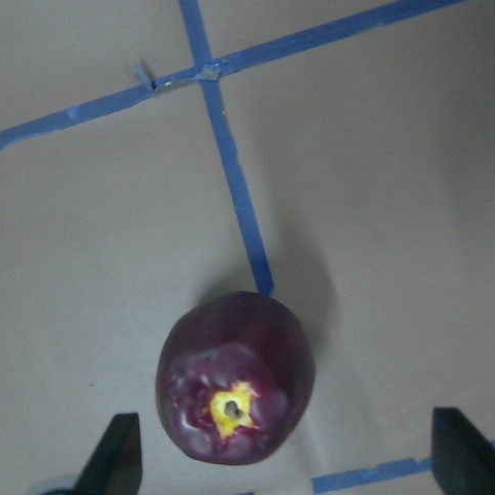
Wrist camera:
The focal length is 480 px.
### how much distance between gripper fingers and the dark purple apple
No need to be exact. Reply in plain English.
The dark purple apple lies roughly 47 millimetres from the fingertips.

